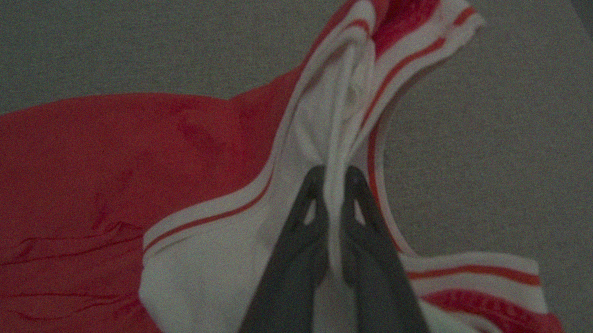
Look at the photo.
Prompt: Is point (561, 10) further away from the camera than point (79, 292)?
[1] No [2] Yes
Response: 2

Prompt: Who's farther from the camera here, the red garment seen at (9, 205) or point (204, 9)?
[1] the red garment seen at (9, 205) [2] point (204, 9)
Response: 2

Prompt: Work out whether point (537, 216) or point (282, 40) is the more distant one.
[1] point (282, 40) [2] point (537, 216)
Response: 1

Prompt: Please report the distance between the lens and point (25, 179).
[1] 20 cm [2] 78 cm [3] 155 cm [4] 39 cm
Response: 1

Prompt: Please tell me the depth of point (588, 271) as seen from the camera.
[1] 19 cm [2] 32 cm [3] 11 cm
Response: 1

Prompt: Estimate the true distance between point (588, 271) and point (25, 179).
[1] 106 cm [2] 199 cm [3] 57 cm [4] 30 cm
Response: 4

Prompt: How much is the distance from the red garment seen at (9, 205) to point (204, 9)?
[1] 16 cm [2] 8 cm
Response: 1

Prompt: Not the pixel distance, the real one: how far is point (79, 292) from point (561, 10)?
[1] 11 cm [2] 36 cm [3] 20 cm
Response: 2

